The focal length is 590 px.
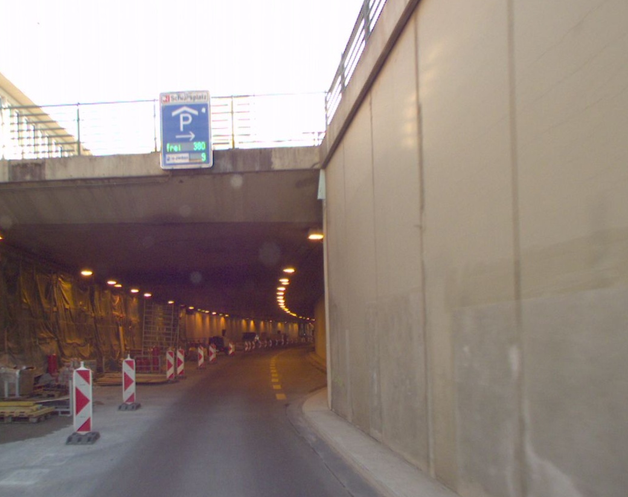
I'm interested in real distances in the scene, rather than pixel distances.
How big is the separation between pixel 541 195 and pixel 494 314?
3.41 feet

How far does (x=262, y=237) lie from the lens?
16.9 meters

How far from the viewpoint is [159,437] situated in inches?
360

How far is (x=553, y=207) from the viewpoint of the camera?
13.9ft

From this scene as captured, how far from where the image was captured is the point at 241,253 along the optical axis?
20.0 metres

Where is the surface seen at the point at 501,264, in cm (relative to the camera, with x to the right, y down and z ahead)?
(139, 15, 491)

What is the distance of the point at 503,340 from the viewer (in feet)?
15.9

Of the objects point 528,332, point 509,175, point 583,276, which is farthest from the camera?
point 509,175

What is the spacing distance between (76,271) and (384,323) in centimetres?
1874

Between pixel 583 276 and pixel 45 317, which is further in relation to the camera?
pixel 45 317

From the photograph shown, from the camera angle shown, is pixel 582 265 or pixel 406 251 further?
pixel 406 251

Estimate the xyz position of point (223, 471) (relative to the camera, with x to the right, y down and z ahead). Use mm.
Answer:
(-1100, 2652, 6737)

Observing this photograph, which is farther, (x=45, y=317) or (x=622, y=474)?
(x=45, y=317)

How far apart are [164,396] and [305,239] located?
20.0 feet

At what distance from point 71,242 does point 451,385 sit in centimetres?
1357

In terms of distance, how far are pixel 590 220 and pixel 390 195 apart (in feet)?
13.6

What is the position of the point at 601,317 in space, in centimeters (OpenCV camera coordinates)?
(160, 42, 371)

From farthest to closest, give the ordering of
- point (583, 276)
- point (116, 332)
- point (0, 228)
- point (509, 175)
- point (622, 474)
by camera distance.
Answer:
point (116, 332) → point (0, 228) → point (509, 175) → point (583, 276) → point (622, 474)

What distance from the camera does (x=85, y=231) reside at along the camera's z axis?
1495 centimetres

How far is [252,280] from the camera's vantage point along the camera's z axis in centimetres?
2913

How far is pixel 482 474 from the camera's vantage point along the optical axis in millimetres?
5102

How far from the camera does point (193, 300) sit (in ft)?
147

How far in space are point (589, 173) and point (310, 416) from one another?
8450 millimetres
